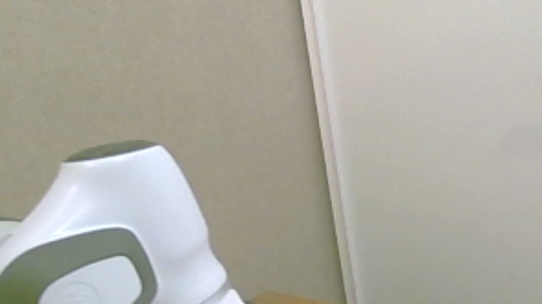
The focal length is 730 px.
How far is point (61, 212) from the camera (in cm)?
49.8
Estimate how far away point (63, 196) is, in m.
0.507
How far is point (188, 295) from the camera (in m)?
0.553
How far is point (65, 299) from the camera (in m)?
0.475
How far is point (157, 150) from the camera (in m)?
0.546
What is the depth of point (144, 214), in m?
0.525
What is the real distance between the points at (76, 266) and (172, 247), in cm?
7.8
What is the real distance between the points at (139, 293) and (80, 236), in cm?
5.6
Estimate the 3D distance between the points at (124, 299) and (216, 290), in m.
0.087
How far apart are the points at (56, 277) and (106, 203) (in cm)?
6.6
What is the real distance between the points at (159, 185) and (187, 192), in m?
0.028
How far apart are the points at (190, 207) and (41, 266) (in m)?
0.121
